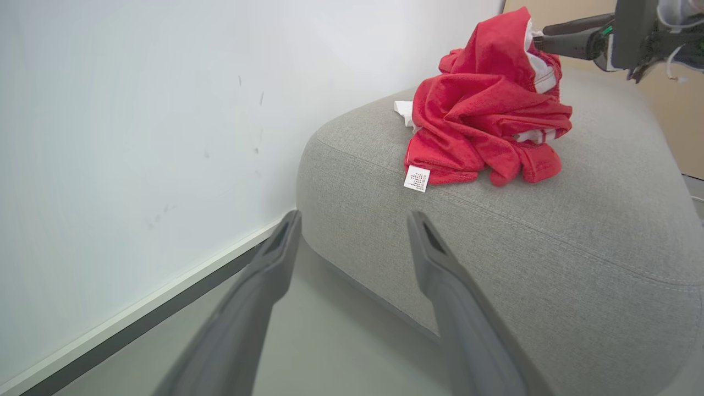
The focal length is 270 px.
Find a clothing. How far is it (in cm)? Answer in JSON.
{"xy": [484, 126], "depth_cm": 30.2}
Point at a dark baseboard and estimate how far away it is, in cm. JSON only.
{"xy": [137, 324], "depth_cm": 45.2}
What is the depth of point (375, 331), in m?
0.509
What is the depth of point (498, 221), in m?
0.295
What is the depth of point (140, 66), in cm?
32.8
